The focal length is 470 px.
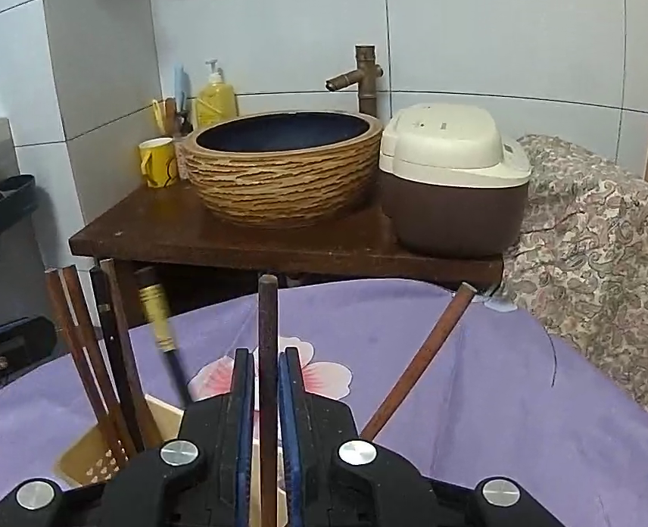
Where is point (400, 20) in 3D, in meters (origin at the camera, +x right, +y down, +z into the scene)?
(0.185, -0.539, 0.939)

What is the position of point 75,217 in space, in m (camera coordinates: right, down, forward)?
(-0.511, -0.093, 0.863)

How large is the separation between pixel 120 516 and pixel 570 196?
30.12 inches

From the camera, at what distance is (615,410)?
38.2 cm

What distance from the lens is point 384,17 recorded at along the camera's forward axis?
94.2 centimetres

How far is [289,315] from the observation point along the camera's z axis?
0.538 metres

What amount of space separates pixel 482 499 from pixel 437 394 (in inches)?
15.14

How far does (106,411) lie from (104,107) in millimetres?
863

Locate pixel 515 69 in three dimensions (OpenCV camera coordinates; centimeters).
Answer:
(45.3, -43.5, 94.3)

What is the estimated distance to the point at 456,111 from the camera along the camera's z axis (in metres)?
0.736

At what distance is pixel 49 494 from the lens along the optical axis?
0.060m

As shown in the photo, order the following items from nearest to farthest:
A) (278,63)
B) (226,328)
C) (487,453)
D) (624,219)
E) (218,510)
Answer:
(218,510)
(487,453)
(226,328)
(624,219)
(278,63)

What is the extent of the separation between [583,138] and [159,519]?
1.187m

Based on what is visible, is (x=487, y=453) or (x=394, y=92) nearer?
(x=487, y=453)

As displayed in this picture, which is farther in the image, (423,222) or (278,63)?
(278,63)

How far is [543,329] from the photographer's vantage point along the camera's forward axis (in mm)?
501

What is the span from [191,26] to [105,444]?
106.8 centimetres

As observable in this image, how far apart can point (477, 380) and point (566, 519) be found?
0.576ft

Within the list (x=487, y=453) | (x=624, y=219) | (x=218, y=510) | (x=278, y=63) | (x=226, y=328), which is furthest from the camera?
(x=278, y=63)

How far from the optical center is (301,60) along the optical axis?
3.352 ft

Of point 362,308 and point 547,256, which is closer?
point 362,308

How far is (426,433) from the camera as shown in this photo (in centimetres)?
39.3

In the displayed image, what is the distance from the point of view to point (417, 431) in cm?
39.5
